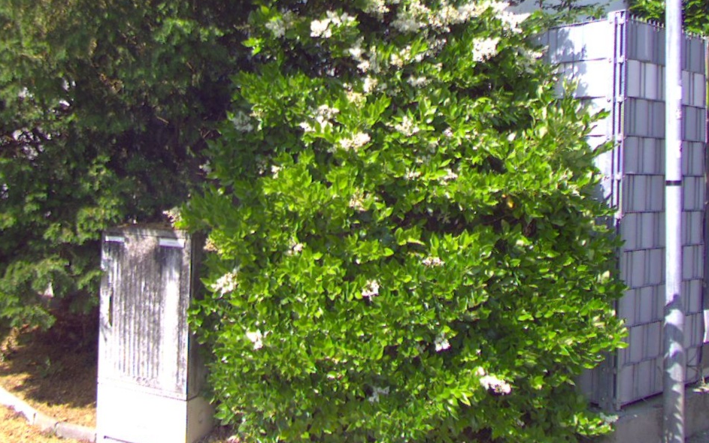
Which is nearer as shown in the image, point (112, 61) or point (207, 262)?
point (112, 61)

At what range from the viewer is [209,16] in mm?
4295

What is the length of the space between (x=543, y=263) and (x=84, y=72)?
2.51 meters

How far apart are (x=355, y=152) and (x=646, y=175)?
1.82 m

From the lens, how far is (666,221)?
457cm

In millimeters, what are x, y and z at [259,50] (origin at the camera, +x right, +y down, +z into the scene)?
(-530, -924, 4122)

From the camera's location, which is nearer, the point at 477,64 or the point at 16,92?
the point at 16,92

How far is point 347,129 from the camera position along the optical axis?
3.66 metres

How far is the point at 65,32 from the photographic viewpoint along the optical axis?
390 cm

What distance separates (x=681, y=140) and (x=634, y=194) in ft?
1.28

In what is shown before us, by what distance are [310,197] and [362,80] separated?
679mm

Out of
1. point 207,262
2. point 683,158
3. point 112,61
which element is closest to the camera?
point 112,61

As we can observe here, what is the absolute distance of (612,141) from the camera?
396 cm

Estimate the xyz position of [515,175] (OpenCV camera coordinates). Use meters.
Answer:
(0.77, -0.22, 3.82)

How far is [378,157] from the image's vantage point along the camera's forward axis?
362 centimetres

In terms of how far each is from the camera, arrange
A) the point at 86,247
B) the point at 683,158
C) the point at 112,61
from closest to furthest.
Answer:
the point at 112,61 < the point at 86,247 < the point at 683,158

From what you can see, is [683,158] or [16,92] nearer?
[16,92]

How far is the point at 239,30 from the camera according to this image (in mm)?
4072

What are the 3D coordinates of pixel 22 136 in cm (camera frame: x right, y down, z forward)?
(-229, -56, 487)

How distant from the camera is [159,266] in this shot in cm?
390

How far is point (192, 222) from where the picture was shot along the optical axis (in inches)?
149

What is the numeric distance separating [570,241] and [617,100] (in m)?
0.82

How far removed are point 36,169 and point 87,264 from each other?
0.62 meters
